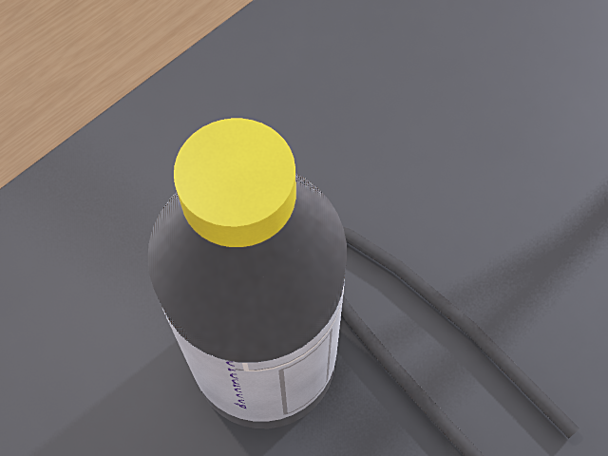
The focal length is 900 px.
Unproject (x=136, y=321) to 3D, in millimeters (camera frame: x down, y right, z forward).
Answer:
(40, -72, 384)

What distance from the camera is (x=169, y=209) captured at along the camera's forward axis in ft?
0.850

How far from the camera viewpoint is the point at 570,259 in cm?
39.4

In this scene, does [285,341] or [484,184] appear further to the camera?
[484,184]

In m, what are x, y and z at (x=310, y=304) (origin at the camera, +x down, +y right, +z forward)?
(0.022, 0.002, 0.255)

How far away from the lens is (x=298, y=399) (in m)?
0.334

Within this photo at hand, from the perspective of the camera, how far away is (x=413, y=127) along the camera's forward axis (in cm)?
42.2

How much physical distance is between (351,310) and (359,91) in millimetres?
113

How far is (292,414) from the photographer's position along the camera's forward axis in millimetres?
351

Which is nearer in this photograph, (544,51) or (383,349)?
(383,349)

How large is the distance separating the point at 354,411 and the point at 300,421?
0.023m

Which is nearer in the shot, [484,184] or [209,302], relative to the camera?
[209,302]

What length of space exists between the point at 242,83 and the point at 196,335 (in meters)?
0.200

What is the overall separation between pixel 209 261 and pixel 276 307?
0.024 meters

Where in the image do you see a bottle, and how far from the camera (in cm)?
(250, 274), 23.8 cm

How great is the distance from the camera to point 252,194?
0.716ft

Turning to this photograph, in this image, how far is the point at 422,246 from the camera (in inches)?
15.64

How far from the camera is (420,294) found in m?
0.384
